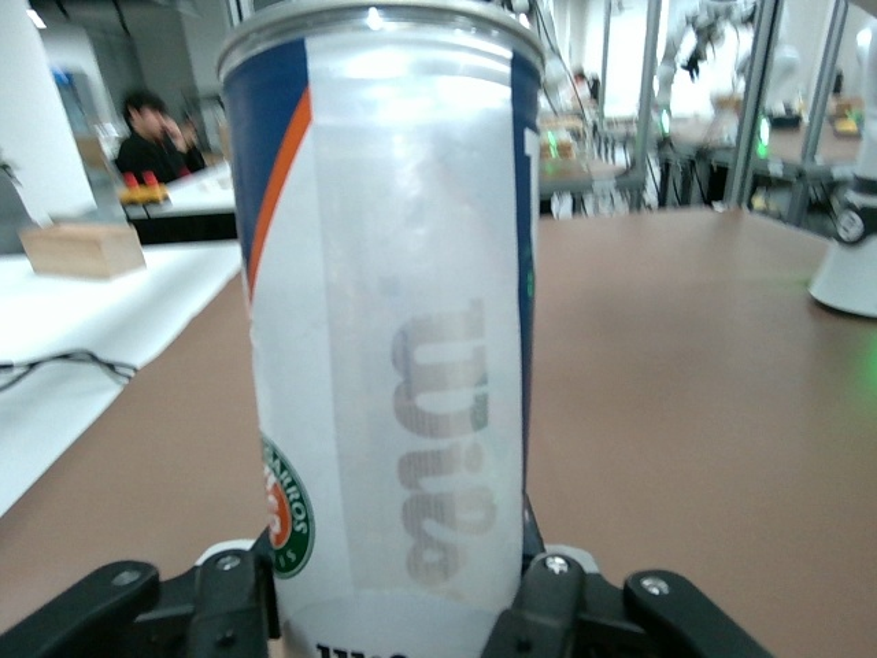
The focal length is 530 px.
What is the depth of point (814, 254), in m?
0.980
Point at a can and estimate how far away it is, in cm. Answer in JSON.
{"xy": [391, 315], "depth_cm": 9.8}
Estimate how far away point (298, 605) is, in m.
0.110
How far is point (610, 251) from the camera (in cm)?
106.2
